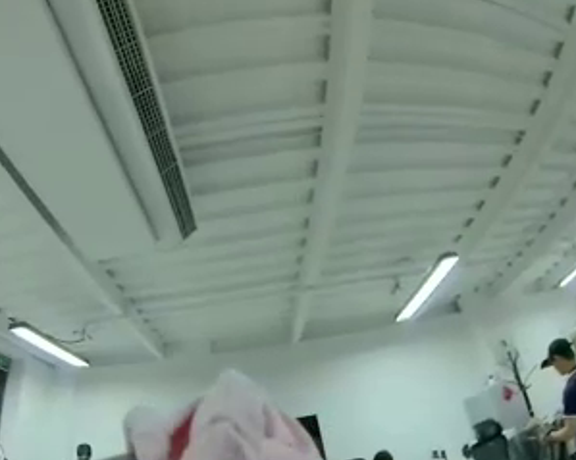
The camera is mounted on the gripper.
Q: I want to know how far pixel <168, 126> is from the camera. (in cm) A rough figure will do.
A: Approximately 127cm
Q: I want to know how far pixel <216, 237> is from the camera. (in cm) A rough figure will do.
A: Approximately 226cm
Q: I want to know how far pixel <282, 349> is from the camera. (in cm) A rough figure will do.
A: Approximately 370cm
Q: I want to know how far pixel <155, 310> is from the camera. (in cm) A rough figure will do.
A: Approximately 280cm
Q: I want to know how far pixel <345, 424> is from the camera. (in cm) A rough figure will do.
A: Approximately 311cm
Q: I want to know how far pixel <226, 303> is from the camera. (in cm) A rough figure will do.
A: Approximately 297cm
